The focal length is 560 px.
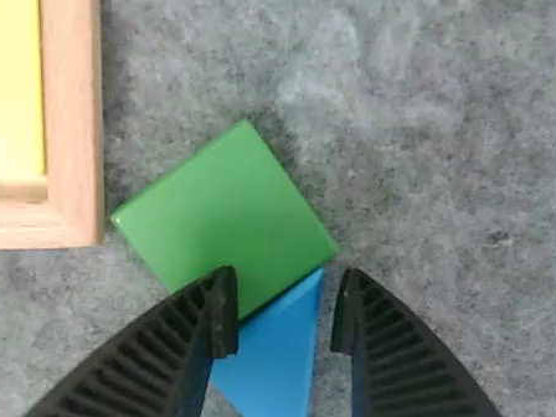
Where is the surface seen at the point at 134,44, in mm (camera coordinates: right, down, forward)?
(-31, -36, 122)

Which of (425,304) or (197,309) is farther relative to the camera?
(425,304)

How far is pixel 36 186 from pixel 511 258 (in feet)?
0.355

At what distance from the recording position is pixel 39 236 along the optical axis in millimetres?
116

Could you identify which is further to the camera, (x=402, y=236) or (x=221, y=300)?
(x=402, y=236)

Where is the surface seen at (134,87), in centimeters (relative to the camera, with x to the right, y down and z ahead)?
(-3.2, -2.7, 12.3)

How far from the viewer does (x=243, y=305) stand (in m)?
0.122

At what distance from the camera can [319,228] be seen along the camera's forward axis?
0.121m

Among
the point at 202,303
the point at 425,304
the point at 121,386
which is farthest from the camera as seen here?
the point at 425,304

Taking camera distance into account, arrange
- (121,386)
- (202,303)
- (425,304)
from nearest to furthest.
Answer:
(121,386) → (202,303) → (425,304)

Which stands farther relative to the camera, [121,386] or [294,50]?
[294,50]

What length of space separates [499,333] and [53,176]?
0.354ft

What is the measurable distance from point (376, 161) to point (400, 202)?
0.011m

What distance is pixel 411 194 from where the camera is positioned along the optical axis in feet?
0.427

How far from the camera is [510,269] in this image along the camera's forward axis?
5.29 inches

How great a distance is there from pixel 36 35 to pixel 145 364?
0.067m

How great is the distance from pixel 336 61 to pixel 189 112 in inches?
1.38

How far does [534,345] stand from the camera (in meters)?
0.137

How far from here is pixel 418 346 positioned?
99 mm

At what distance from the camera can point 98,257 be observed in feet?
0.413

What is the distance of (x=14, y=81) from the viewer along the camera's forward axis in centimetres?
11.1

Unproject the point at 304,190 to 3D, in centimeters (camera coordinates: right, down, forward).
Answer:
(0.6, -0.4, 12.8)

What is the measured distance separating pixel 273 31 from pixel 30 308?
82mm
